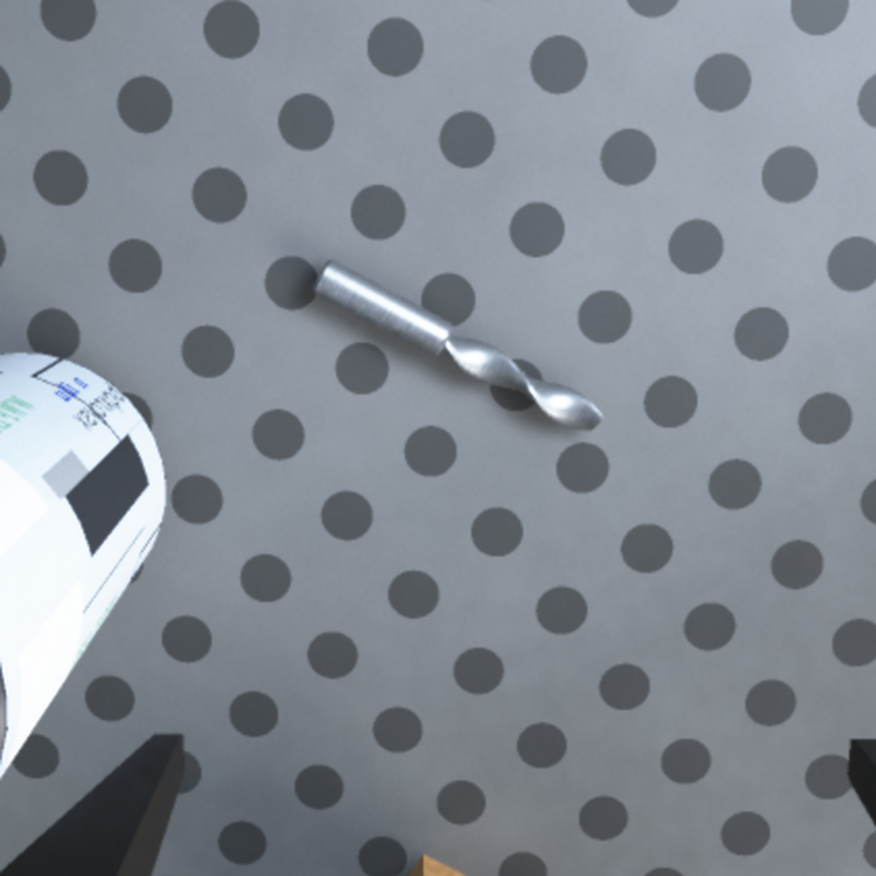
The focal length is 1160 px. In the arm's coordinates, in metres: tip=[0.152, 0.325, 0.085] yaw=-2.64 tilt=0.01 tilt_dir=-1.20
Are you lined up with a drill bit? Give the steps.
Drill bit: at (441, 339)
Going straight down, the gripper lands at: (459, 408)
Gap right in the image ≈ -0.005 m
Gap up in the image ≈ 0.019 m
Image right, in the arm's axes = (cos(yaw), sin(yaw)) = (cos(-2.64), sin(-2.64)) = (-0.877, -0.481)
Image up, in the arm's axes = (-sin(yaw), cos(yaw)) = (0.481, -0.877)
Move = gap right × image right + gap up × image up = -0.005 × (-0.877, -0.481) + 0.019 × (0.481, -0.877) = (0.014, -0.014) m
Target = tip + move = (0.152, 0.325) + (0.014, -0.014) = (0.166, 0.311) m
Distance to move = √(0.014² + (-0.014)²) = 0.01980 m
Lined up (within 0.02 m)? 0.01980 < 0.02, so yes
